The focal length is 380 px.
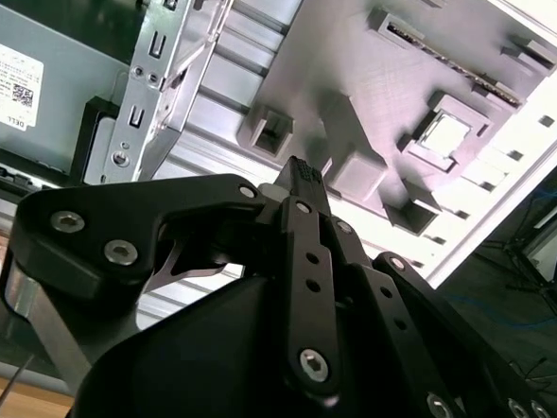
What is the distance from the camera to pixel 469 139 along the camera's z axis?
0.36 metres

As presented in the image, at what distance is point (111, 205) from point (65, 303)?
0.076ft

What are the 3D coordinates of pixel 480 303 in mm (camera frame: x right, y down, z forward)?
(890, 414, 1653)

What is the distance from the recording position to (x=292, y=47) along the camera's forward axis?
32.2cm

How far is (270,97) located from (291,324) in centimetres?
30.2

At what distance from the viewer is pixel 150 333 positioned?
65 mm

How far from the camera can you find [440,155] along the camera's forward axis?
35.9 centimetres

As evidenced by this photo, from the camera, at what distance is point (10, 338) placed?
0.08 meters

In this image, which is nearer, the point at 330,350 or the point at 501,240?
the point at 330,350

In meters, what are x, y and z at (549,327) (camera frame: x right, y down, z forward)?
(1.253, 0.548, 1.739)

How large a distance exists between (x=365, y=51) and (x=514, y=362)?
2117 millimetres

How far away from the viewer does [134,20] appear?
0.30 meters

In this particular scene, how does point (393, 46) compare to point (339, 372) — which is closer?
point (339, 372)

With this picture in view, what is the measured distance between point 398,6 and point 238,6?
0.13m

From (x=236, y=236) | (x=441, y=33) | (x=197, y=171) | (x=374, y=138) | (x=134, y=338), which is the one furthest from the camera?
(x=197, y=171)

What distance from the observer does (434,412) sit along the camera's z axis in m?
0.07

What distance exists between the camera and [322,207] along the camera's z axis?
0.14 metres

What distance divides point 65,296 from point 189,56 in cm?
17.2

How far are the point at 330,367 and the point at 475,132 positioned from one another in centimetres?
34.7

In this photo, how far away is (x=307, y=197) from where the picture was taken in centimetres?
14.0

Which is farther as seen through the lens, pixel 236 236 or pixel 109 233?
pixel 236 236

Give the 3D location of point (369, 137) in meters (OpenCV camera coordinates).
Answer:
(0.088, -0.069, 0.363)

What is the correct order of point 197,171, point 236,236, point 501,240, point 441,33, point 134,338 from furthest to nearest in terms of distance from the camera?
1. point 501,240
2. point 197,171
3. point 441,33
4. point 236,236
5. point 134,338
